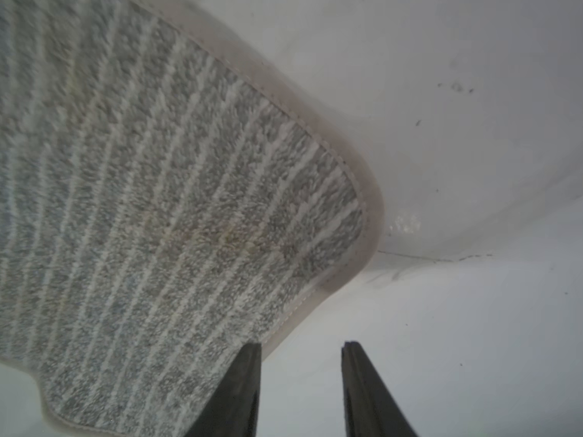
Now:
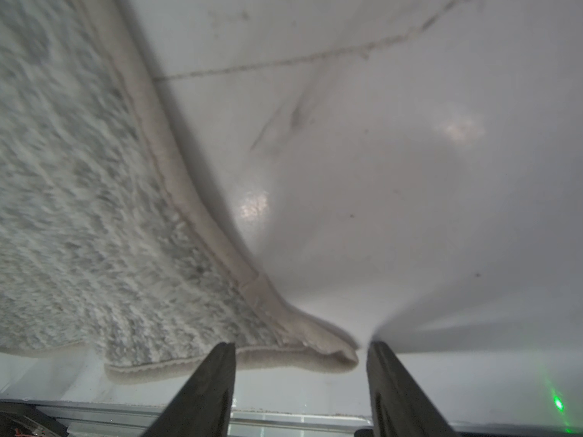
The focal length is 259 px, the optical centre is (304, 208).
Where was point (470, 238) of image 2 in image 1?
[461, 343]
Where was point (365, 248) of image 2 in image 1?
[407, 341]
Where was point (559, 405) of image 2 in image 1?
out of view
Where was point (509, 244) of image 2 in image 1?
[477, 348]
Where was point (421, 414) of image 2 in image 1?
on the gripper
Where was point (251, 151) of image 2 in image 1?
[366, 284]
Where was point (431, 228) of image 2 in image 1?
[444, 336]
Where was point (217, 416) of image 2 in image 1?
on the gripper
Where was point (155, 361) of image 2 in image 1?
hidden
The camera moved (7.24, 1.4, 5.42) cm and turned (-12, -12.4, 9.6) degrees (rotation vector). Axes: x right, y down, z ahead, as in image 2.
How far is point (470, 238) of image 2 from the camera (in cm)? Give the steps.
In image 1: (461, 343)
Lens distortion: small, but non-square pixels can throw off triangulation
Estimated depth: about 6.5 cm
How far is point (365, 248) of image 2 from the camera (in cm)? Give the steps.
In image 1: (407, 341)
Lens distortion: small, but non-square pixels can throw off triangulation
Estimated depth: about 7.3 cm
